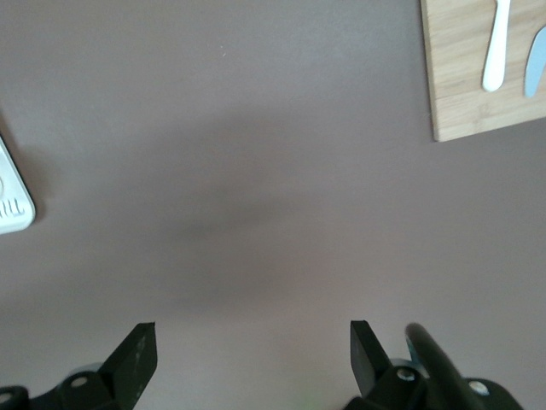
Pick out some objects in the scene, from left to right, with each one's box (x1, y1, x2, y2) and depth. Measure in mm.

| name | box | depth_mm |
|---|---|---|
| white plastic object | [0, 138, 35, 234] | 475 |
| wooden cutting board | [421, 0, 546, 141] | 378 |
| white plastic object | [482, 0, 510, 91] | 387 |

